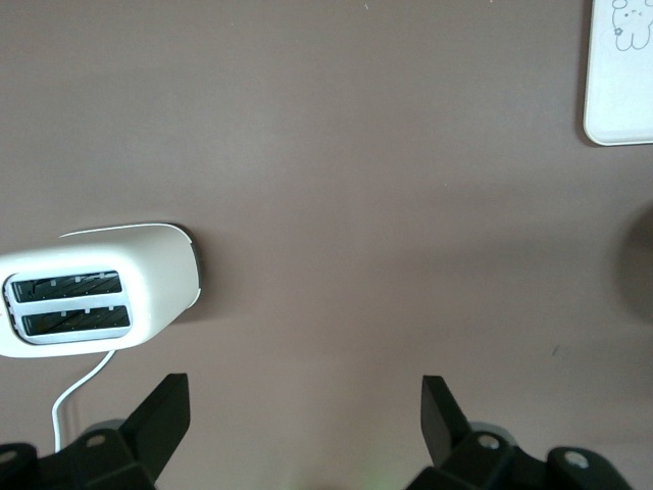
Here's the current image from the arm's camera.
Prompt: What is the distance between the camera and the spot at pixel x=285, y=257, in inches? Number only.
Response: 23.4

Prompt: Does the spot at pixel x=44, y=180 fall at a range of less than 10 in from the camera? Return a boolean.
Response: false

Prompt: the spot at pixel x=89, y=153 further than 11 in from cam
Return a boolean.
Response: true

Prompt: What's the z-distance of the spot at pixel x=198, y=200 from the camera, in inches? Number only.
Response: 22.8

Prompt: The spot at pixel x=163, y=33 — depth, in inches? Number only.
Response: 21.1

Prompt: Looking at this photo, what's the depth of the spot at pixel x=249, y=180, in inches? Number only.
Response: 22.5

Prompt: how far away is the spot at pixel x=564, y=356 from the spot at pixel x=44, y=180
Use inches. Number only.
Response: 32.9

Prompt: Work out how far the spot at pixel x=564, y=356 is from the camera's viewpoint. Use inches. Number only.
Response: 24.2

